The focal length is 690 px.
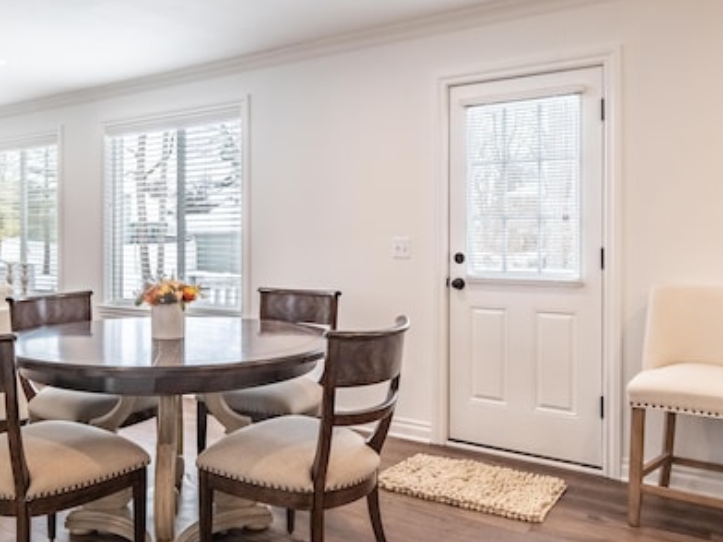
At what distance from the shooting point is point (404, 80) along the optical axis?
13.1 ft

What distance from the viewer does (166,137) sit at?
16.4 ft

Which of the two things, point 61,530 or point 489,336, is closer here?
point 61,530

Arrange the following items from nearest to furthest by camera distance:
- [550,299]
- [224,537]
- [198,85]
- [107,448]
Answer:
[107,448]
[224,537]
[550,299]
[198,85]

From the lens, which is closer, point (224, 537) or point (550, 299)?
point (224, 537)

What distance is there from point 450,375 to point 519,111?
1440 mm

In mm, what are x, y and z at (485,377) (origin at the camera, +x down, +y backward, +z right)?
(571, -3817, 655)

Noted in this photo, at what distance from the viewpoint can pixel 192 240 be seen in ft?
16.1

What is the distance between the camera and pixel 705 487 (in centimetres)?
329

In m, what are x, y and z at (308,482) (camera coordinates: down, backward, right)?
(0.63, -2.04, -0.16)

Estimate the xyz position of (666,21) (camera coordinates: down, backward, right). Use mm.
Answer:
(-1125, -3362, 1358)

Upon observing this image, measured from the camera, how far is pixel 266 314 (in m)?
3.49

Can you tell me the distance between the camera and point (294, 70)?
4.36 metres

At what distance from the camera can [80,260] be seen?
5425 mm

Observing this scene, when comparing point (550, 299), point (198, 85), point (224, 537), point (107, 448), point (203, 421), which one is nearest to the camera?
point (107, 448)

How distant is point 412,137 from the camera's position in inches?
156

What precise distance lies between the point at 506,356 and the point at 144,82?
127 inches

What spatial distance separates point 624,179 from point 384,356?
6.16 feet

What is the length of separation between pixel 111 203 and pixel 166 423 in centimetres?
332

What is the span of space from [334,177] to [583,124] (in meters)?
1.41

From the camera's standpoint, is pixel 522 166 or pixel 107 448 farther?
pixel 522 166

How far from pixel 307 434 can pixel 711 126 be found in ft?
7.52

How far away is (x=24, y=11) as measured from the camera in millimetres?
3501
